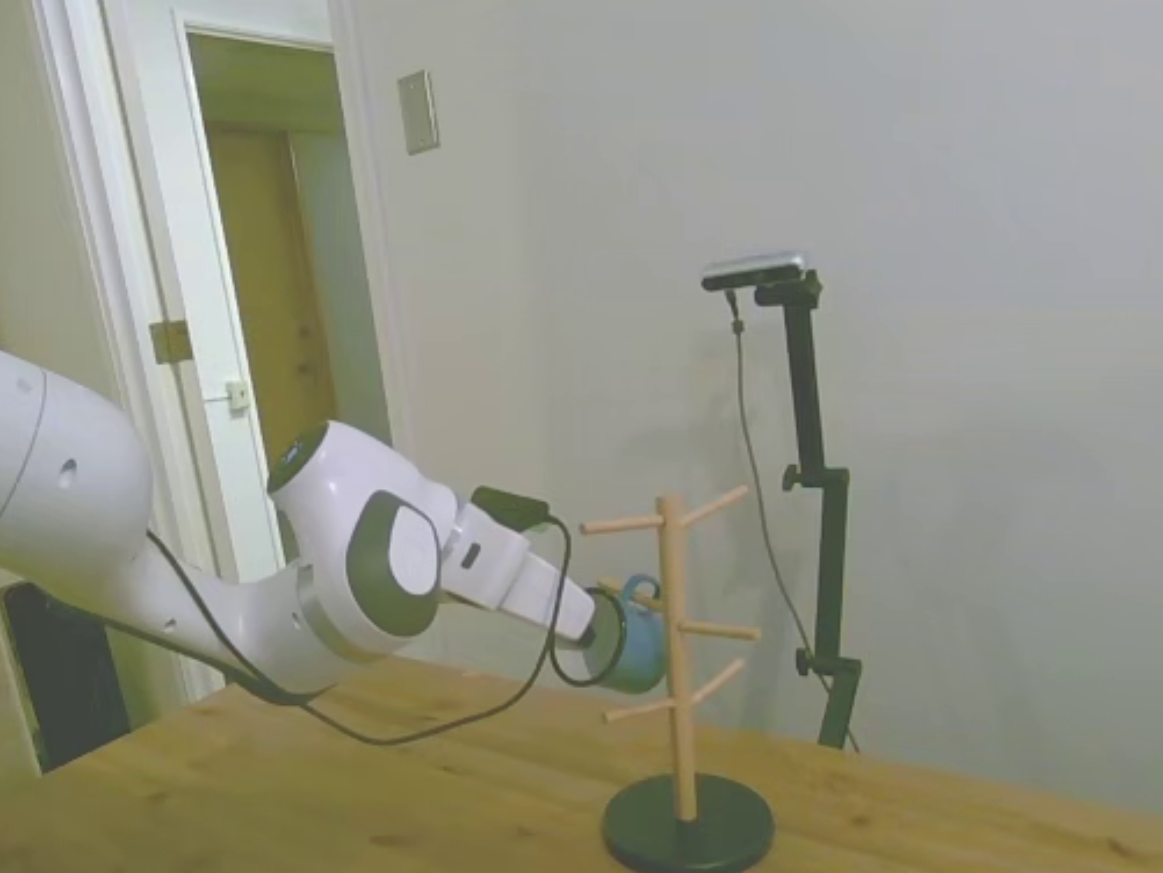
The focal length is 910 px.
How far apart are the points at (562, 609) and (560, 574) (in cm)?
2.8
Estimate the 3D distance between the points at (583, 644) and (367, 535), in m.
0.31
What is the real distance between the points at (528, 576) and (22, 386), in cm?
37.9
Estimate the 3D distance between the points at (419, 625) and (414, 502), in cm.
10.4
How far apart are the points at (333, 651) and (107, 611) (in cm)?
15.0
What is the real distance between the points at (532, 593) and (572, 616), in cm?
4.1
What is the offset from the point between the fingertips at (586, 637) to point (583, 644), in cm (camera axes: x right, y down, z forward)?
-0.4, 0.5, -1.0
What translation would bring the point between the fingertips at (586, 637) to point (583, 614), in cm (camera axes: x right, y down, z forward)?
-2.1, -3.4, -14.2
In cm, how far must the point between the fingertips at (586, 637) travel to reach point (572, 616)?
15.4
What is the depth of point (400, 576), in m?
0.63
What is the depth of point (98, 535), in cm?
49.6
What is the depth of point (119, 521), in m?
0.50
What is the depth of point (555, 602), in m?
0.71
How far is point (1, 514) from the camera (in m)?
0.47
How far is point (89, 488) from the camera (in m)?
0.48
